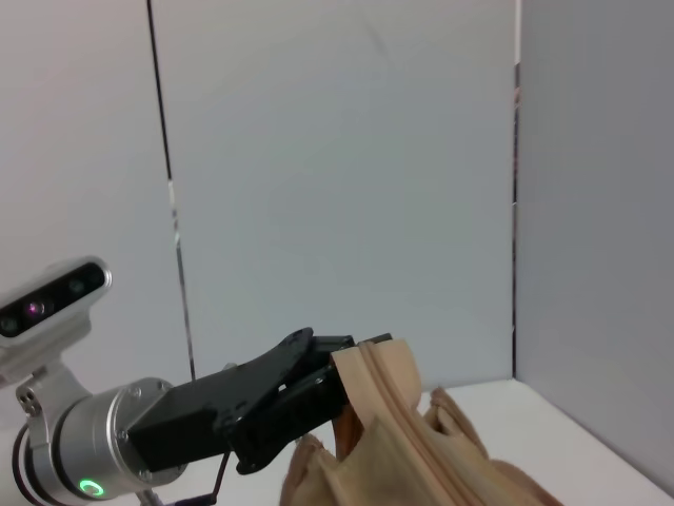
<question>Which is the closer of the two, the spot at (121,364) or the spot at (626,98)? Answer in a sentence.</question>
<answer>The nearer one is the spot at (626,98).</answer>
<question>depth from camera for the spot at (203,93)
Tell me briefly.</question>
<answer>About 68.6 cm.</answer>
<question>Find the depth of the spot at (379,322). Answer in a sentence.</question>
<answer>Its depth is about 78.9 cm.</answer>
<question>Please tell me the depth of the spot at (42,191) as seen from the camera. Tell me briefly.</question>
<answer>Looks like 67.6 cm.</answer>
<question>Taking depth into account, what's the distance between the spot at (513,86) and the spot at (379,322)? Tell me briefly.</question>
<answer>Close to 32.2 cm.</answer>
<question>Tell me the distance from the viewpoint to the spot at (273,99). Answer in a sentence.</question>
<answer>It's roughly 70.2 cm from the lens.</answer>
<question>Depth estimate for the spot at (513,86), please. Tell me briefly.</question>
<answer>About 75.4 cm.</answer>
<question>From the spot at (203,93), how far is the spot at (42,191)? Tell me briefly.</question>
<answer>roughly 19.8 cm</answer>
